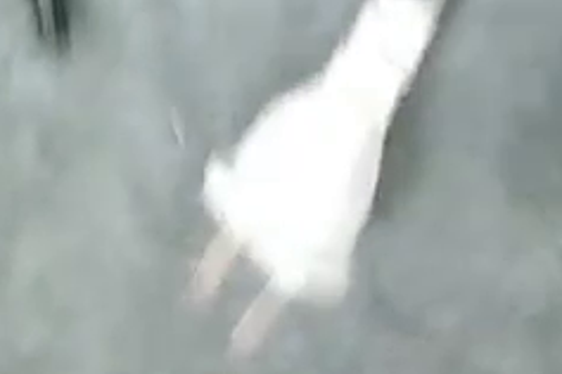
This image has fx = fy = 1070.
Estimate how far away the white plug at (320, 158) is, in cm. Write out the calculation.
Real size ~ 2.0 cm
Edge pixels: (248, 134), (378, 178)
Apparent size = sqrt((378 - 248)**2 + (178 - 134)**2) = 137 px
Depth = focal length * real size / apparent size = 1070 * 2.0 / 137 = 15.6 cm
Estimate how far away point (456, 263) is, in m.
0.168
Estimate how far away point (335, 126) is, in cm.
15.2
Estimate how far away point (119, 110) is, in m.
0.159
